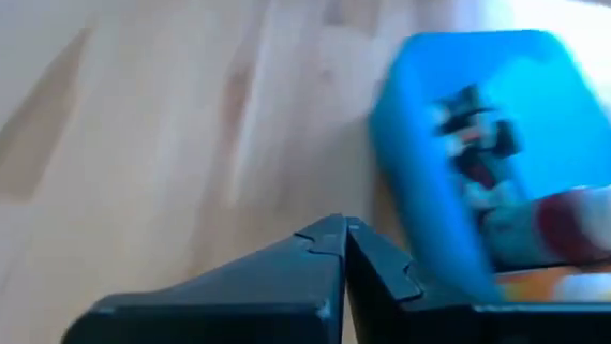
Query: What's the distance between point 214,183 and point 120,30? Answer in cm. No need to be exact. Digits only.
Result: 12
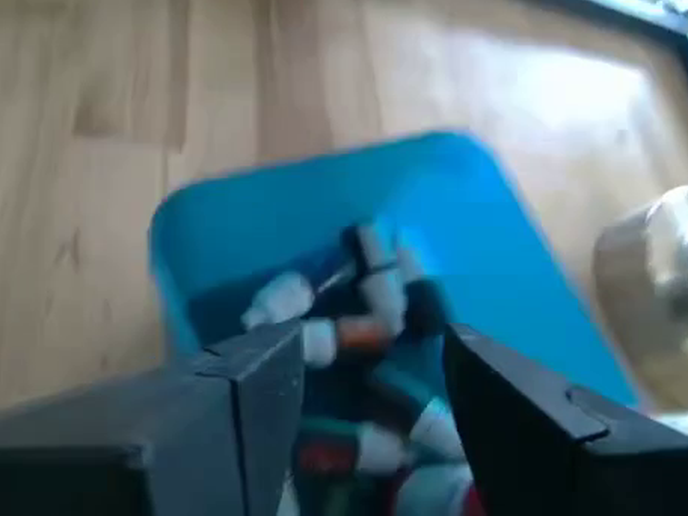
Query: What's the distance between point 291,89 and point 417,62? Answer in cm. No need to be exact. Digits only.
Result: 9
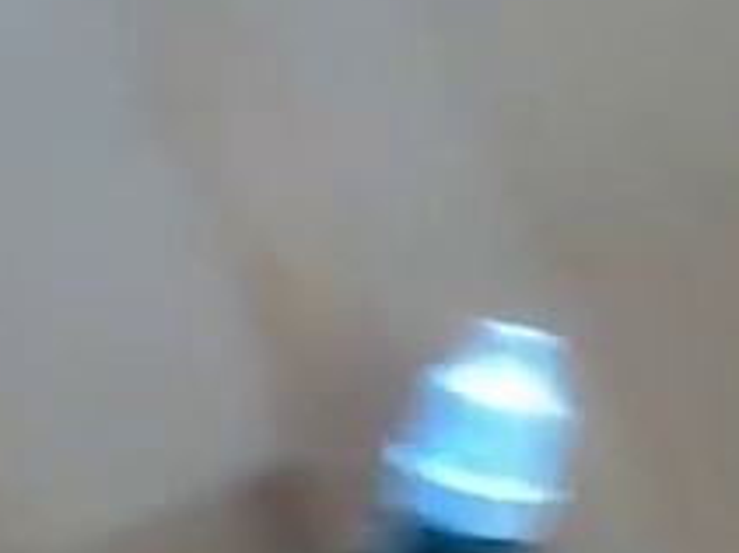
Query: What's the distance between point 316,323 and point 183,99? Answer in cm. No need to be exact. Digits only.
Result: 4
